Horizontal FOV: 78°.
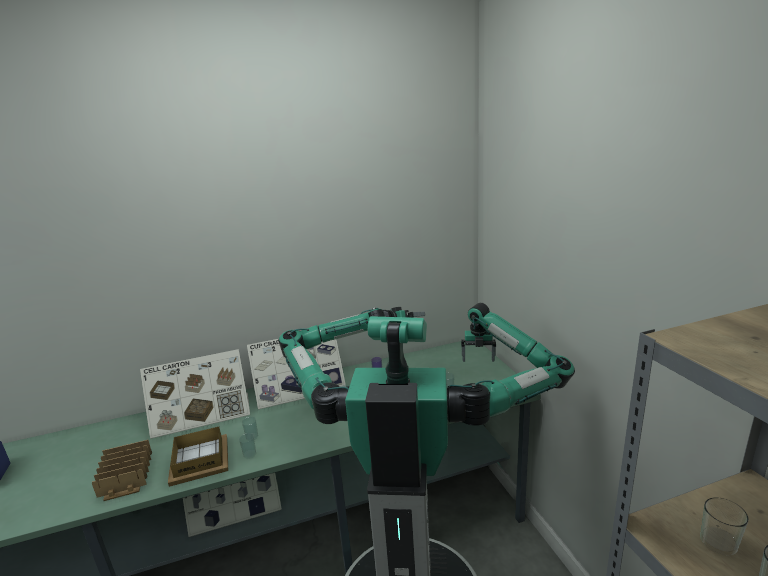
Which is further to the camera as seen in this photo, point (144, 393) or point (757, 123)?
point (144, 393)

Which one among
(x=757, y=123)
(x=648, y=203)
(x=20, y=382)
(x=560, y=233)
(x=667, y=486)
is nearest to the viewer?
(x=757, y=123)

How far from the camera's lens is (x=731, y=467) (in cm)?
133.8

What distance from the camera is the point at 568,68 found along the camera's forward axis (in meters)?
1.674

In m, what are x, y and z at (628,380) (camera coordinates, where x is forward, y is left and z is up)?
(1.659, -0.852, -0.322)

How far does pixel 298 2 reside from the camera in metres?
1.910

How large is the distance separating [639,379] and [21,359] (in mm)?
2305

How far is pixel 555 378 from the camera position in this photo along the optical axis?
1.715m

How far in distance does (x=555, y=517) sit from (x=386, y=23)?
2380mm

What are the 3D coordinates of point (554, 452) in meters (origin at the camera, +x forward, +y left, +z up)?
(2.181, -0.781, -0.754)

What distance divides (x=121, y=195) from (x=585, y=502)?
91.08 inches

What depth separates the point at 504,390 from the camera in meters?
1.599

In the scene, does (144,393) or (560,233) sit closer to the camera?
(560,233)

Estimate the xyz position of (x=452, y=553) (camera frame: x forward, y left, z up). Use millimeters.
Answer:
(2032, -292, -1133)

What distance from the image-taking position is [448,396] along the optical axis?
1.564m

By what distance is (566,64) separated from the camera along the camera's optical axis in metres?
1.680

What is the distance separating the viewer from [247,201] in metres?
2.094

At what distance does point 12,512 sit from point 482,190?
7.684 ft

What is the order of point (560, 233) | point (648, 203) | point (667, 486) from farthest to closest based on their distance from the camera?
point (560, 233)
point (667, 486)
point (648, 203)

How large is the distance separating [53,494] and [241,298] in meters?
1.022

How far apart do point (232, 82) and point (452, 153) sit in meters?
1.042

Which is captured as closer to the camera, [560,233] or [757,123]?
[757,123]

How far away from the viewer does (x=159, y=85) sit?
72.91 inches
